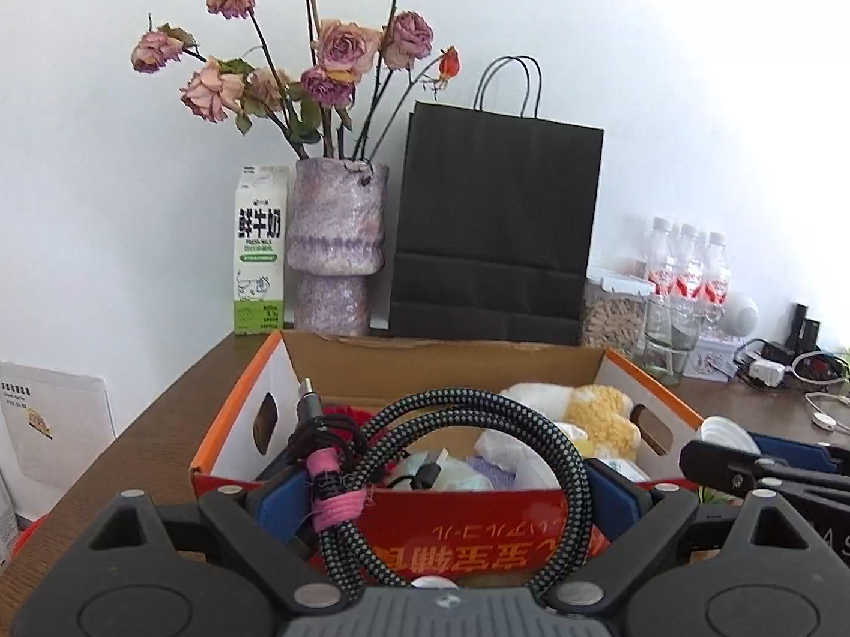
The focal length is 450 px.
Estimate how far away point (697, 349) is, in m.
0.60
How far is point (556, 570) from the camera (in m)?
0.11
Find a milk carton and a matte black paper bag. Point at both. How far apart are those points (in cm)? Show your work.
Milk carton: at (260, 253), depth ≈ 54.8 cm
Matte black paper bag: at (496, 223), depth ≈ 54.9 cm
Difference across the image ≈ 31.1 cm
Depth difference = 54.9 − 54.8 = 0.1 cm
Distance = √(difference across the image² + depth difference²) = √(31.1² + 0.1²) = 31.1 cm
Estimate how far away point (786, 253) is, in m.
0.69
